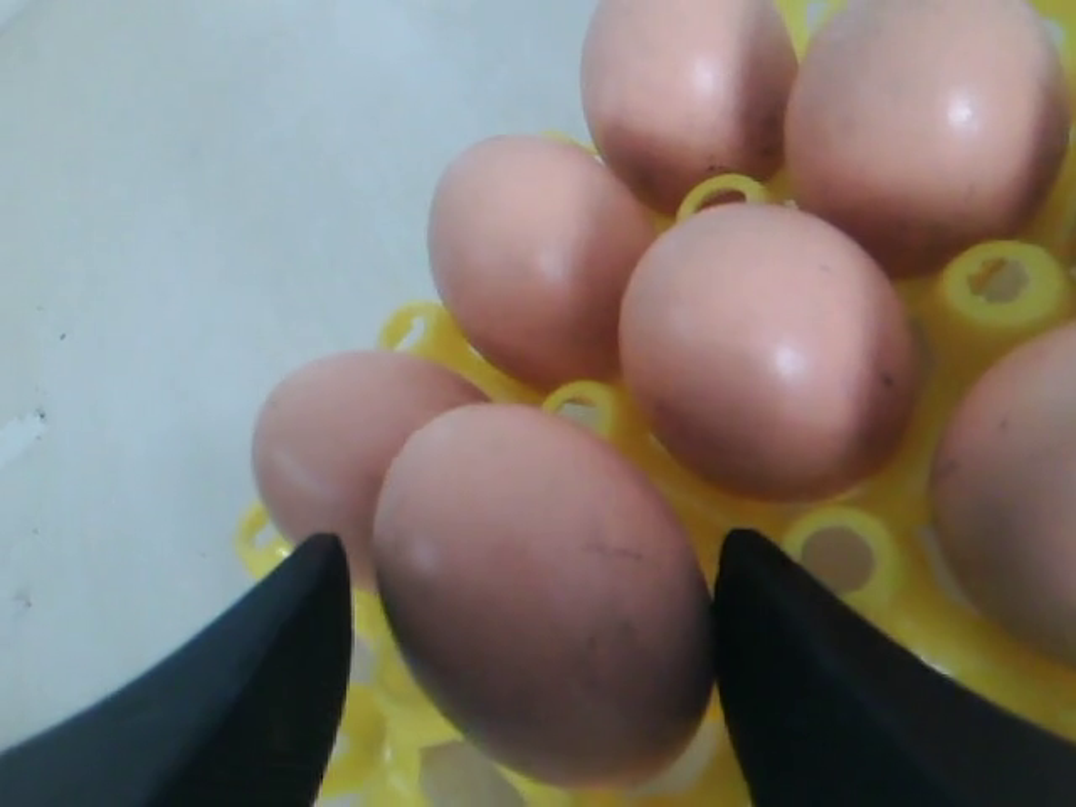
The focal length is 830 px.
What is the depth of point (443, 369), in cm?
15.0
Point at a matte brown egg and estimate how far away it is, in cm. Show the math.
Pixel: (338, 419)
Edge pixels: (291, 539), (403, 353)
Apparent size = √((403 - 291)² + (539 - 353)²) = 217 px
Actual size ≈ 3.7 cm
Depth = focal length × actual size / apparent size = 830 × 3.7 / 217 = 14.2 cm
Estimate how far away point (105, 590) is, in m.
0.246
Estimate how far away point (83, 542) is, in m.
0.261
